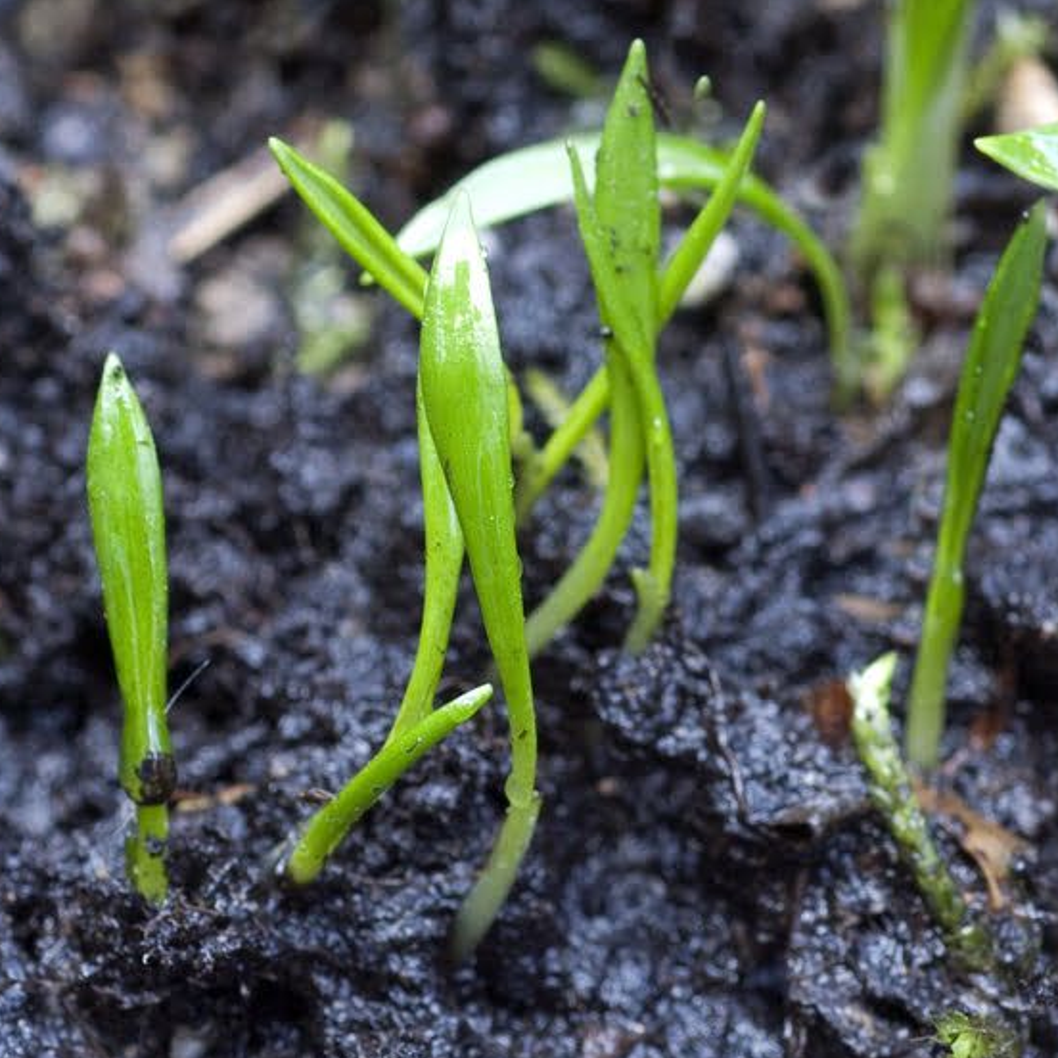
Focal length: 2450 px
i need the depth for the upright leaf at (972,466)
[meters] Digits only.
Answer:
0.144
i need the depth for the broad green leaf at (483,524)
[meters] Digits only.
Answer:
0.132
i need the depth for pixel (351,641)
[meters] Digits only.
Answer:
0.157
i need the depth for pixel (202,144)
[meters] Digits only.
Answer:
0.196
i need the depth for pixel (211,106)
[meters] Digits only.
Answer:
0.200
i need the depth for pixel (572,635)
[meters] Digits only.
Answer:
0.154
